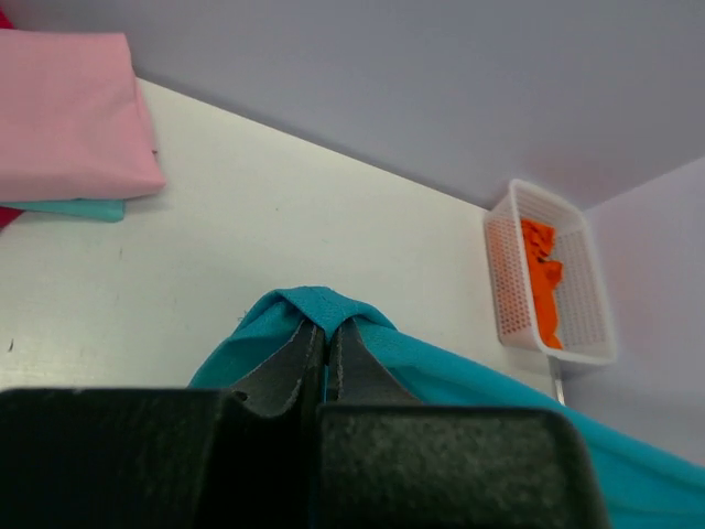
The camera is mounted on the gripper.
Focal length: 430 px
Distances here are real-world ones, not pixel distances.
<question>Between the spot at 678,265 and the spot at 74,121, how far is it?</question>
<answer>97.7 centimetres</answer>
<question>Find a desk and give the pixel.</question>
<answer>277,220</answer>
<question>Give me the depth of the spot at 77,79.</question>
<answer>48.9 centimetres</answer>
